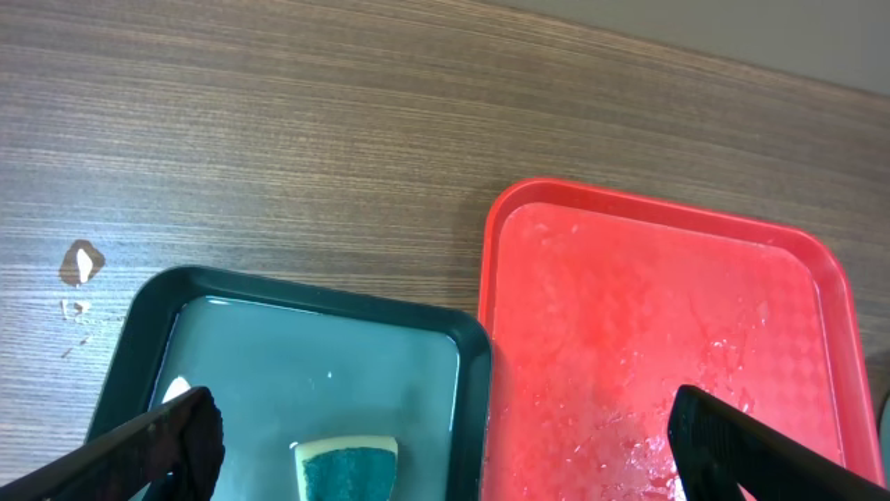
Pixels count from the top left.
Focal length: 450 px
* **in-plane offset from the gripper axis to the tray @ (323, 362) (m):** left: 0.072, down: 0.105
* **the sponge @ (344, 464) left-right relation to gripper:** left
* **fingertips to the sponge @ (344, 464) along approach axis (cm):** 8.7
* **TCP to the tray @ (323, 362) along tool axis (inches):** 5.6
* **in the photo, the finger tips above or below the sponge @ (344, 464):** above
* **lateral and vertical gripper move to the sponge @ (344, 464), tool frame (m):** left: 0.051, down: 0.126
